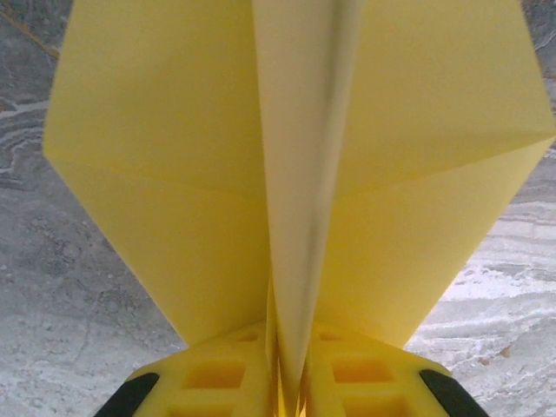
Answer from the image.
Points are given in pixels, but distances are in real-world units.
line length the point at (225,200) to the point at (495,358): 113 millimeters
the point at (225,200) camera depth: 64 millimeters
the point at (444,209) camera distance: 62 millimeters
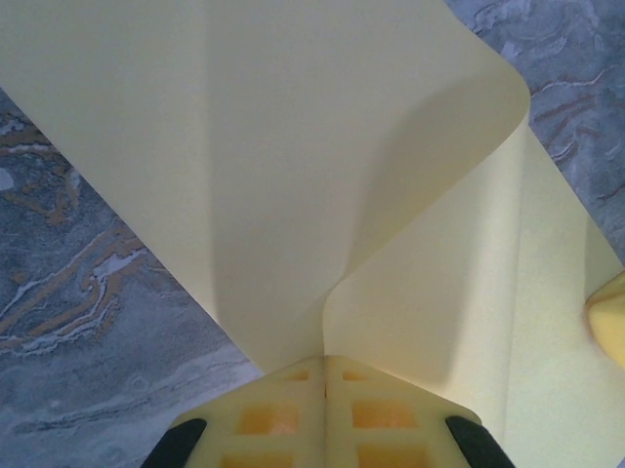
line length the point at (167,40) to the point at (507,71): 89 millimeters
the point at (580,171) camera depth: 112 millimeters
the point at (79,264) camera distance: 83 millimeters
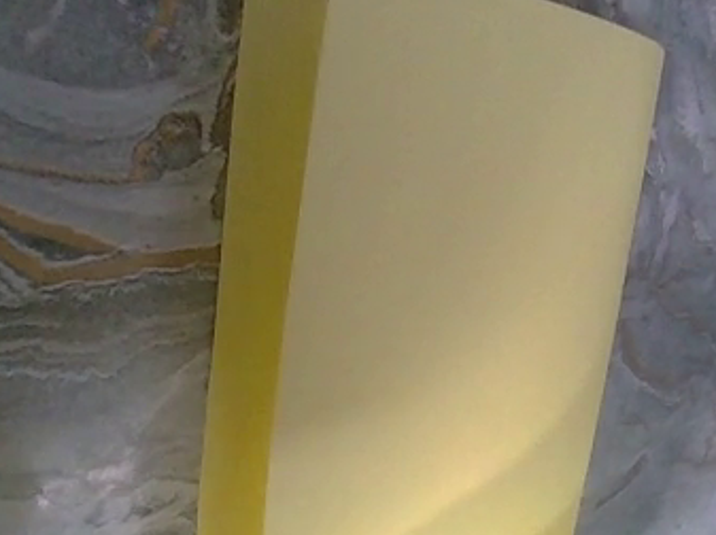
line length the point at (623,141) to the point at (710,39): 51 millimeters
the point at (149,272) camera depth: 101 millimeters
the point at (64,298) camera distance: 95 millimeters
